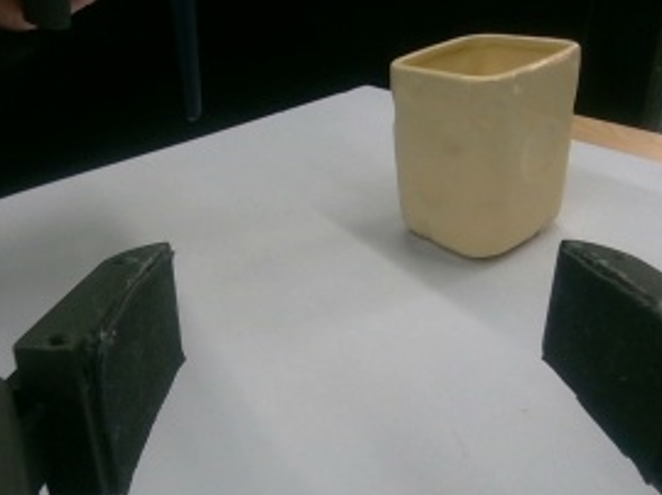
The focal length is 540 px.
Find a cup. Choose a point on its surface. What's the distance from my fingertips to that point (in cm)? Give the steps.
Where the fingertips would meet: at (367, 322), depth ≈ 11.2 cm
Cup: at (484, 138), depth ≈ 27.3 cm
Forward = object depth − fingertip depth = 27.3 − 11.2 = 16.1 cm
Right of the fingertips ≈ 7.3 cm
Down from the fingertips ≈ -8.5 cm
Straight-line distance = √(forward² + right² + down²) = √(16.1² + 7.3² + (-8.5)²) = 19.6 cm
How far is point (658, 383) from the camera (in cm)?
7.6
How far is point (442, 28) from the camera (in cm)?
104.6
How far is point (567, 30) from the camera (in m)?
1.369
